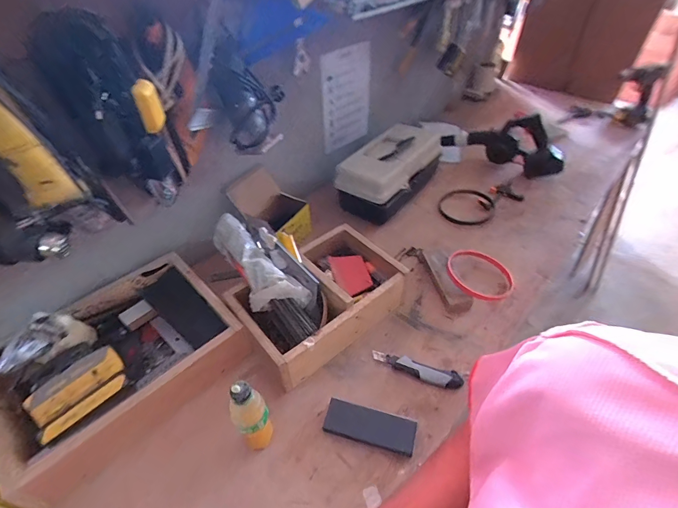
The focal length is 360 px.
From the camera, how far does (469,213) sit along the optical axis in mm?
1039

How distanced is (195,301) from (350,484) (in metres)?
0.461

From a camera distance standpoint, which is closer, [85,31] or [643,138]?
[85,31]

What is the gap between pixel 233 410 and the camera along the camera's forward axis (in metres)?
0.545

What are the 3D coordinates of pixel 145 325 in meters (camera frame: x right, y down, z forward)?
(-0.403, 0.149, 0.743)

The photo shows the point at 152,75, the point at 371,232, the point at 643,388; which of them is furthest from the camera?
the point at 371,232

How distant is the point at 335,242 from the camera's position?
2.822ft

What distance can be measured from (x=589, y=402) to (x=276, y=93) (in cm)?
77.6

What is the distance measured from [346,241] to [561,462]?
27.02 inches

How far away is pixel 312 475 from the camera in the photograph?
600 mm

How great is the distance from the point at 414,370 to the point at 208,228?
0.667 meters

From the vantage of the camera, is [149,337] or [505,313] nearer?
[149,337]

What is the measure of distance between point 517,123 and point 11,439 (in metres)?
1.439

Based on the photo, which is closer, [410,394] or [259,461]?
[259,461]

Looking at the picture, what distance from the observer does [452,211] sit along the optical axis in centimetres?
104.8

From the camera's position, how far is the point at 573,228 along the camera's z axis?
3.410ft

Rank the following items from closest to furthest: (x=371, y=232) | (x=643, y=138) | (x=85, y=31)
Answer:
(x=85, y=31) < (x=371, y=232) < (x=643, y=138)

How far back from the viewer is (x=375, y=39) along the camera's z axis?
1063 millimetres

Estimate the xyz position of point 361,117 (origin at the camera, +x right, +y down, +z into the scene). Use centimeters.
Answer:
(7.3, -44.6, 116.7)

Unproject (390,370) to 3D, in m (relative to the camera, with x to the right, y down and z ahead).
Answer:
(0.105, 0.239, 0.728)

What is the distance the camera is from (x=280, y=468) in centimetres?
60.5

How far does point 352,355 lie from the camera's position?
751mm

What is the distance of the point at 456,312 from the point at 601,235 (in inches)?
65.14
